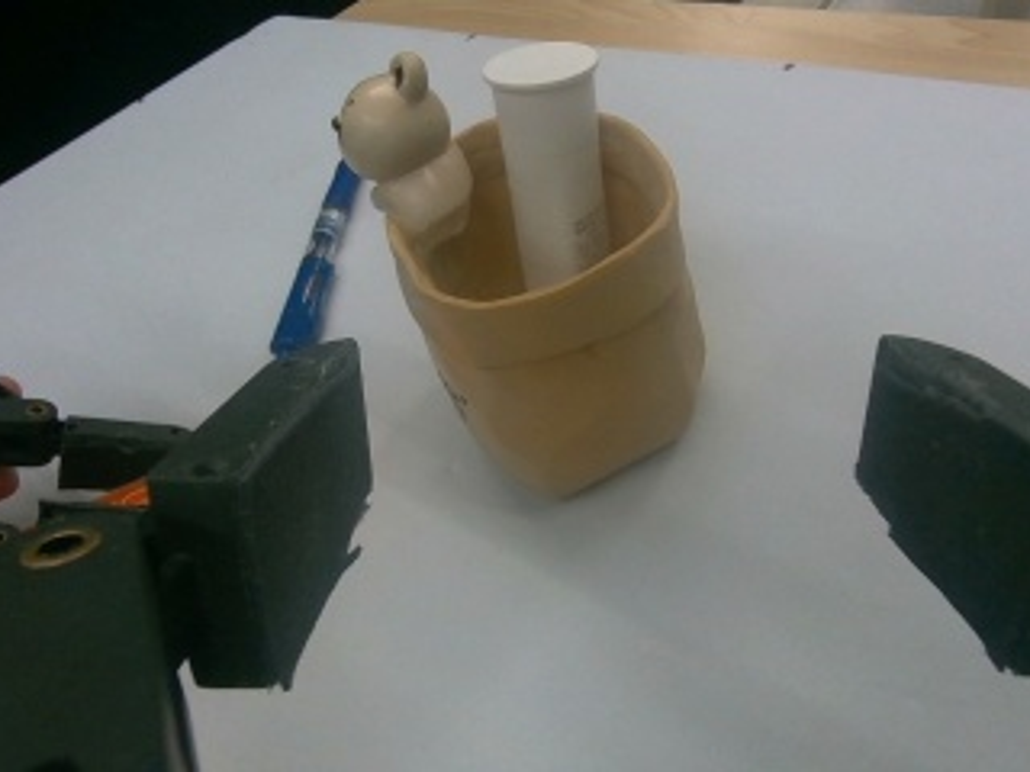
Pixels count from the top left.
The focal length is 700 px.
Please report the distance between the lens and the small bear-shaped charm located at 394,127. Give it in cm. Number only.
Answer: 15.5
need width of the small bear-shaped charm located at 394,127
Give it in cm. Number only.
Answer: 2.2
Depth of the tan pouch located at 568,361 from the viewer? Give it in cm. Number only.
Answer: 15.3
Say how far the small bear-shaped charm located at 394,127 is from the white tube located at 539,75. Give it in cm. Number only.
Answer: 3.4
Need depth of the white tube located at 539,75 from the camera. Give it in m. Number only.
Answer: 0.154
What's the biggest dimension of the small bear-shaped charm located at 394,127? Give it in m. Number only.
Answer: 0.038
